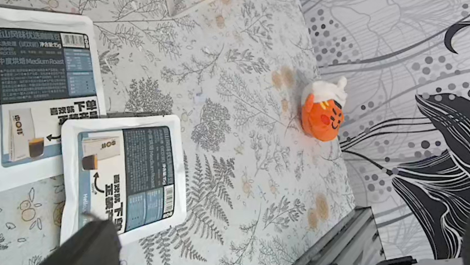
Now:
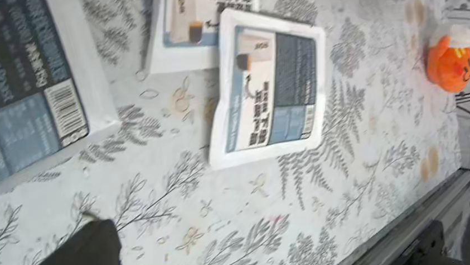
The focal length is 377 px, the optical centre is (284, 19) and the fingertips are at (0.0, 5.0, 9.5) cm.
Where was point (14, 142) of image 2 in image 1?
out of view
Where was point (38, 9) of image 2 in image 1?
out of view
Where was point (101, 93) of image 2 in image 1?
out of view
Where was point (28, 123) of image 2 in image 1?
out of view
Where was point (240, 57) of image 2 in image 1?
[85, 159]
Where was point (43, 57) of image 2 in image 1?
out of view
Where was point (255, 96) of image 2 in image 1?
[104, 190]
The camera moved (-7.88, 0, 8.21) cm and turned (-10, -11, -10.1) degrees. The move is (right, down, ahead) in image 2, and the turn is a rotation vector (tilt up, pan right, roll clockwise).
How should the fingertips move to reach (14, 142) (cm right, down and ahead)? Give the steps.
In image 1: out of view, so can't triangulate
Estimated depth ≈ 15.3 cm
Right of the camera ≈ -11.0 cm
Down from the camera ≈ 4.7 cm
Offset = (right, down, depth) − fingertips = (-11.0, 4.7, 15.3) − (0.0, 5.0, 9.5) = (-11.0, -0.3, 5.8) cm
Between the fingers? no
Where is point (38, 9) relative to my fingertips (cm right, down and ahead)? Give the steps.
In image 1: out of view, so can't triangulate
Estimated depth ≈ 16.6 cm
Right of the camera = (x − centre x) × depth / focal length = (38 − 284) × 16.6 / 377 = -10.8 cm
Down from the camera = (y − centre y) × depth / focal length = (9 − 19) × 16.6 / 377 = -0.4 cm
Offset = (right, down, depth) − fingertips = (-10.8, -0.4, 16.6) − (0.0, 5.0, 9.5) = (-10.8, -5.4, 7.1) cm
Between the fingers? no
